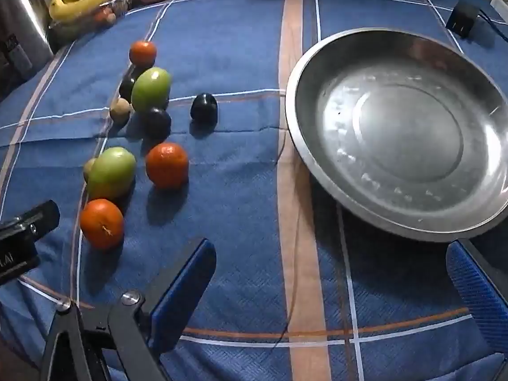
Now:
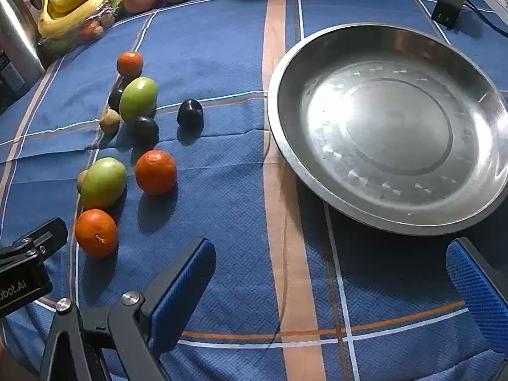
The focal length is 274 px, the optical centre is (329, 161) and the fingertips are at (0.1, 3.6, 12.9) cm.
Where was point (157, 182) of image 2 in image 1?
[168, 175]
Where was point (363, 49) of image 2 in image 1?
[380, 54]
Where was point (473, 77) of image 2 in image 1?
[486, 89]
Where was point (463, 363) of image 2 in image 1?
[464, 368]
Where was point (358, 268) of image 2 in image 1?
[368, 271]
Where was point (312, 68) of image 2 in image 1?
[329, 70]
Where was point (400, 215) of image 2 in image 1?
[410, 220]
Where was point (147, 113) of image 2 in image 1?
[159, 105]
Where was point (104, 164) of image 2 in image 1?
[113, 154]
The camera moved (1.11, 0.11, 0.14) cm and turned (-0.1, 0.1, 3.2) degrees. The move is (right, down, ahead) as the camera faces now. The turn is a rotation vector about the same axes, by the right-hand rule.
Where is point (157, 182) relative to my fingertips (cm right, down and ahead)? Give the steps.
Same point in image 1: (168, 175)
Lens distortion: too large to triangulate
Depth by eye: about 18.4 cm
Right of the camera: about -13.5 cm
Down from the camera: about 1.6 cm
From the fingertips = (right, down, depth) - fingertips = (-13.5, 1.6, 18.4) - (0.1, 3.6, 12.9) = (-13.6, -2.0, 5.5) cm
Would closing now pinch that exact spot? no
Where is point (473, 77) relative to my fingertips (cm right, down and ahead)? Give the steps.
Same point in image 1: (486, 89)
Lens distortion: too large to triangulate
Depth by eye: about 26.3 cm
Right of the camera: about 16.0 cm
Down from the camera: about -9.3 cm
From the fingertips = (right, down, depth) - fingertips = (16.0, -9.3, 26.3) - (0.1, 3.6, 12.9) = (15.9, -12.9, 13.4) cm
Would closing now pinch that exact spot? no
